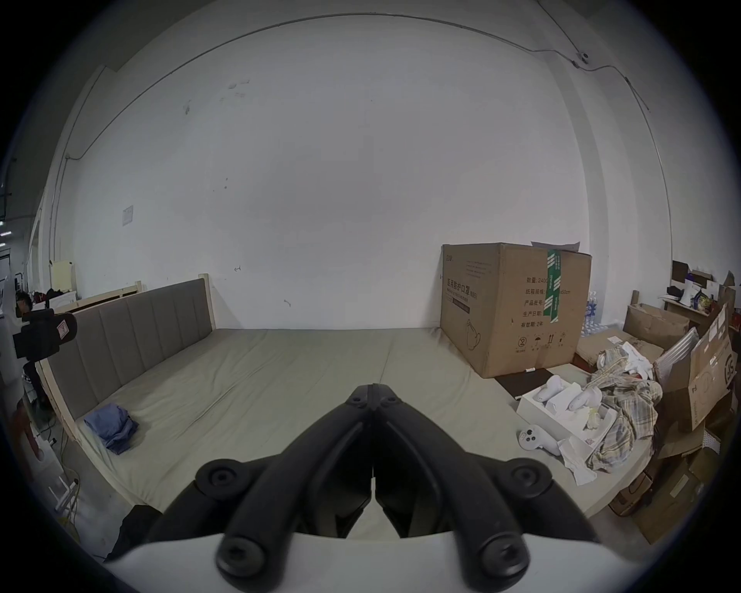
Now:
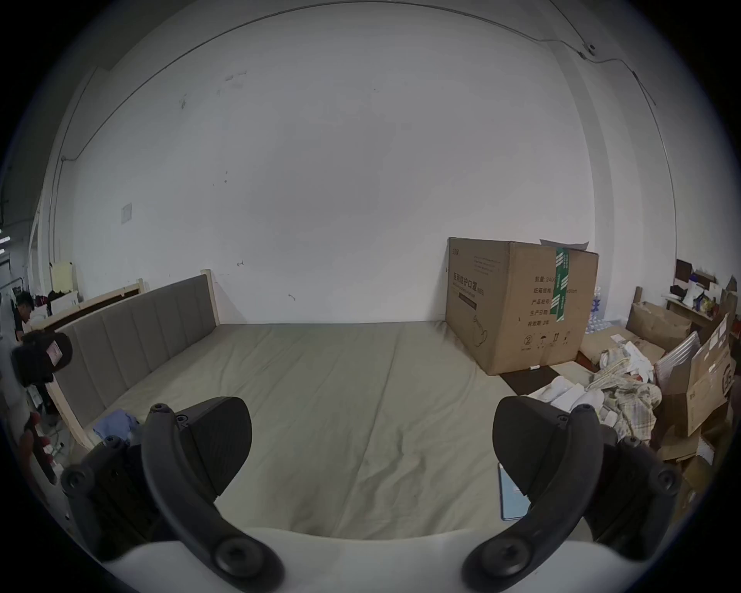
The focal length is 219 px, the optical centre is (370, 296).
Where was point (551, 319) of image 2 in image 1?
[545, 320]
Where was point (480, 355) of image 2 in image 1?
[474, 358]
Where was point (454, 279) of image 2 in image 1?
[448, 285]
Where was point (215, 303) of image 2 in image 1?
[212, 308]
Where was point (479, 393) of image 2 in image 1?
[473, 395]
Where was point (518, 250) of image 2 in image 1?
[508, 251]
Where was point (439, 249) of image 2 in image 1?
[432, 256]
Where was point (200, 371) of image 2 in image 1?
[194, 372]
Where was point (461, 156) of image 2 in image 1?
[454, 164]
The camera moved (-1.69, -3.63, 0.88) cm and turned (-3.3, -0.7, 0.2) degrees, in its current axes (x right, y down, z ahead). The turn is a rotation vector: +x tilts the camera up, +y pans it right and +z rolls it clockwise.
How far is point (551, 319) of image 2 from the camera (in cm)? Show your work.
Match in image 1: (545, 320)
Lens distortion: too large to triangulate
Estimated depth ≈ 64.9 cm
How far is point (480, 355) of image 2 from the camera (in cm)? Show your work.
Match in image 1: (474, 358)
Lens distortion: too large to triangulate
Estimated depth ≈ 80.2 cm
